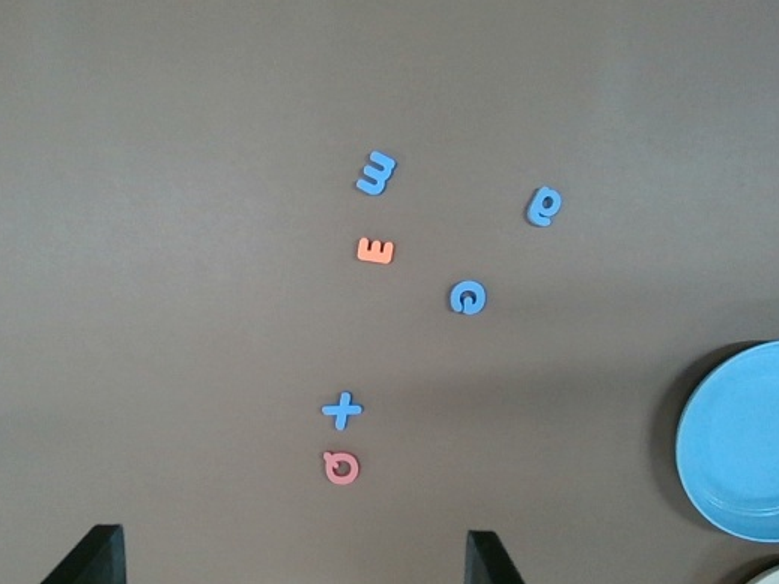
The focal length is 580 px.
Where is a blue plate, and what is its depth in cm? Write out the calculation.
Pixel: (742, 430)
Endpoints: (741, 352), (741, 536)
Size in the image = 536 - 352 = 184 px
True size ≈ 18.1 cm
Depth = focal length * true size / size in the image = 580 * 18.1 / 184 = 57.1 cm
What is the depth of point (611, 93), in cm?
52.6
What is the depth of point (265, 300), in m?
0.560
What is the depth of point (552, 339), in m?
0.558
